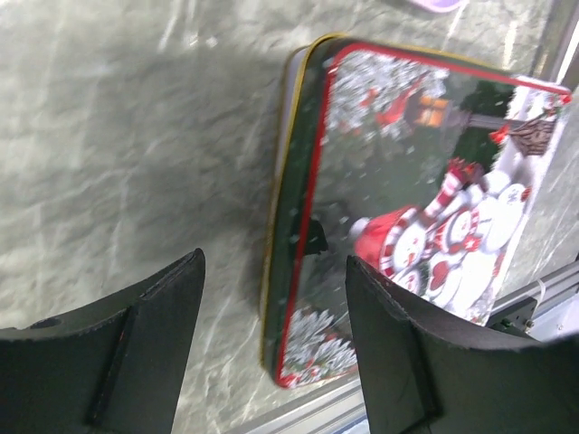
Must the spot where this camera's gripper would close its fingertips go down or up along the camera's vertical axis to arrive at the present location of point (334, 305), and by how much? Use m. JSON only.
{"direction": "down", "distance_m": 0.024}

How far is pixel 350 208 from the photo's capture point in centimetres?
15.2

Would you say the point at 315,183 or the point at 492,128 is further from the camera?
the point at 492,128

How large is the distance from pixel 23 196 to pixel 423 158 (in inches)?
6.59

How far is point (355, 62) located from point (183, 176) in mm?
93

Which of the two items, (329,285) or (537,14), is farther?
(537,14)

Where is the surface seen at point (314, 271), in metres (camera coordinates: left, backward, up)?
(-0.012, -0.158, -0.023)

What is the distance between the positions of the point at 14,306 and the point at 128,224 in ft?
0.187

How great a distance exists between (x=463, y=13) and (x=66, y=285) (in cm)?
27.7

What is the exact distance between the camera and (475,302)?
0.755 ft

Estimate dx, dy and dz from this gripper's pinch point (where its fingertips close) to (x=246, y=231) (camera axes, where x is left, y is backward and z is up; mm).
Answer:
(18, -50, 11)

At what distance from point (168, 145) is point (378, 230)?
10.3 centimetres

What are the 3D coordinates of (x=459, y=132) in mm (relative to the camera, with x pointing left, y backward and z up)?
(-79, -162, 40)

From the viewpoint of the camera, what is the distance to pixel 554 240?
0.468 m

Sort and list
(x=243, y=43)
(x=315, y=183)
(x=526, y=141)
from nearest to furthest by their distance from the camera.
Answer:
(x=315, y=183)
(x=243, y=43)
(x=526, y=141)

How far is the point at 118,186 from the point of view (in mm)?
155

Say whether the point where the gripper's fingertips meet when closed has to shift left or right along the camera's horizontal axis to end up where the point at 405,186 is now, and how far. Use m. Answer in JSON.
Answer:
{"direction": "right", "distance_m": 0.059}

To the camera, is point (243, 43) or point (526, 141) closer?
point (243, 43)

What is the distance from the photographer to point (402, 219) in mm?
168

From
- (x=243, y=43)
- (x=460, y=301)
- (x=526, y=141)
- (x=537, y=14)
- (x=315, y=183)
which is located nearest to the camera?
(x=315, y=183)

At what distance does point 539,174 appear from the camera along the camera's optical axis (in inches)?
8.20

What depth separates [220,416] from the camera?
24.6cm

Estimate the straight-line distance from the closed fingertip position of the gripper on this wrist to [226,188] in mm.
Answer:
54

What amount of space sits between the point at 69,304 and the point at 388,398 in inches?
5.78

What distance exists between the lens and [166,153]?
16.0cm

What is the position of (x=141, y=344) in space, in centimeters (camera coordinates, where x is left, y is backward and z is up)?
(3.7, -8.8, -3.2)

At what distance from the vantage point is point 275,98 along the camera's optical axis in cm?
17.8
